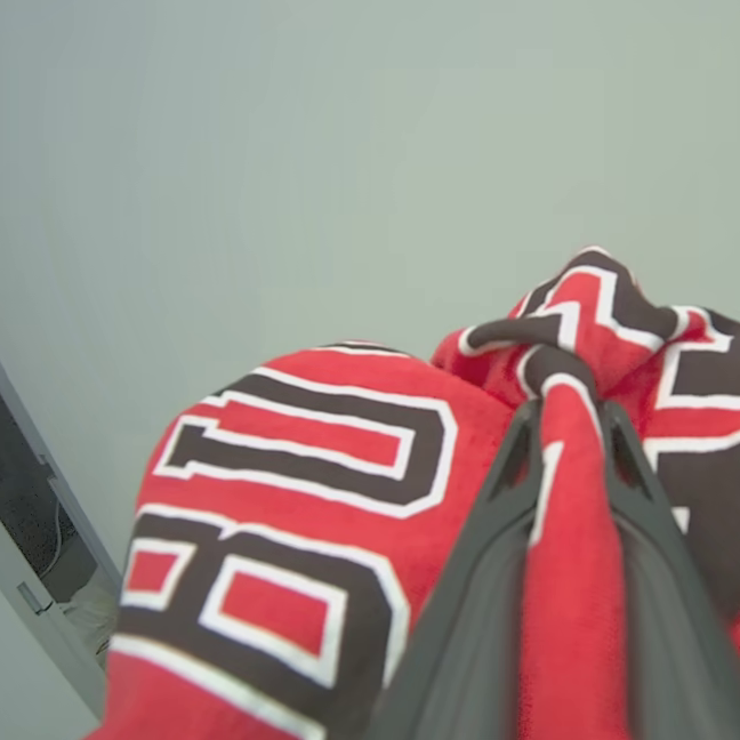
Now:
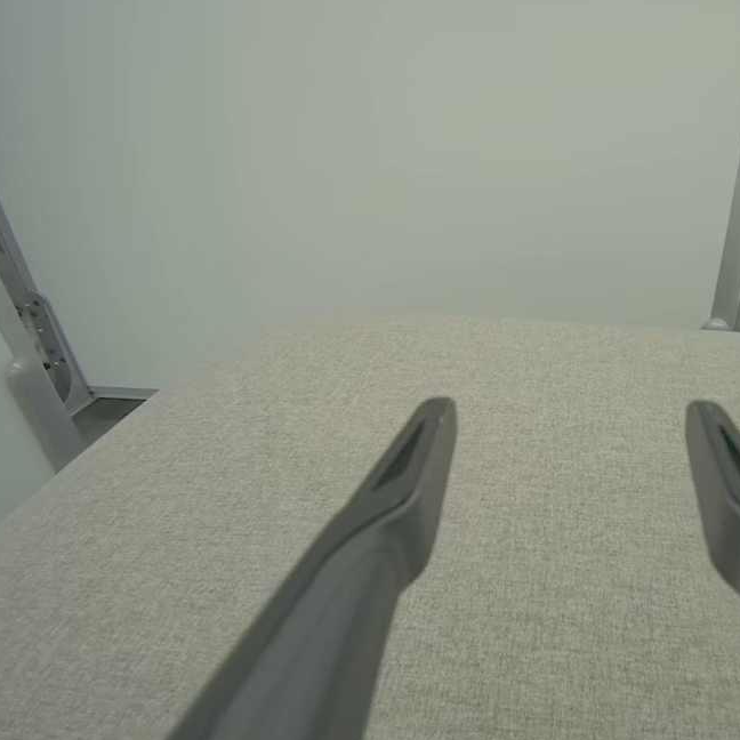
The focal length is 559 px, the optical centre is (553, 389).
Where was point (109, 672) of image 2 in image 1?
out of view
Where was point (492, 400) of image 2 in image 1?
out of view
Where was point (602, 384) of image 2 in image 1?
out of view
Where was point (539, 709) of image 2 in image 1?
out of view
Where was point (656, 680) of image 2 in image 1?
out of view
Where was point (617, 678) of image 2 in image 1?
out of view
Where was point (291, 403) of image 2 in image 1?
out of view
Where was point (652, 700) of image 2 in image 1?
out of view
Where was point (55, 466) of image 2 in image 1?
out of view
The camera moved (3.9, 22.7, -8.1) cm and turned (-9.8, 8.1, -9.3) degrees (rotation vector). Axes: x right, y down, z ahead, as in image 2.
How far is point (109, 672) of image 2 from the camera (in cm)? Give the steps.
In image 1: out of view, so can't triangulate
Depth ≈ 19.6 cm
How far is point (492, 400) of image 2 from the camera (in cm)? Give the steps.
In image 1: out of view, so can't triangulate
Depth ≈ 33.7 cm
